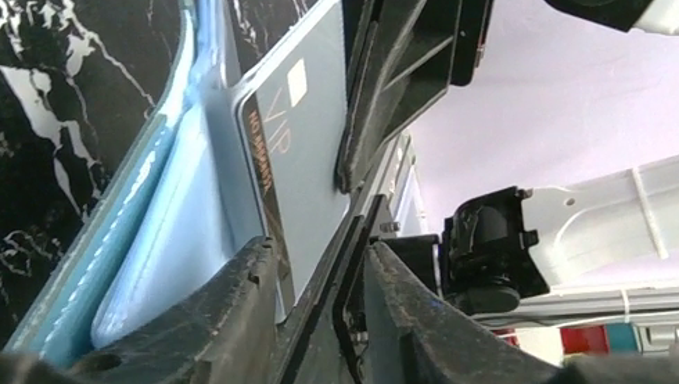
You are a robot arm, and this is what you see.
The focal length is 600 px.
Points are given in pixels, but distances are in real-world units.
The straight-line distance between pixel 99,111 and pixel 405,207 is 0.53m.
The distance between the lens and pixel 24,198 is 0.19m.
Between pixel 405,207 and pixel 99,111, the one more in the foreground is pixel 99,111.
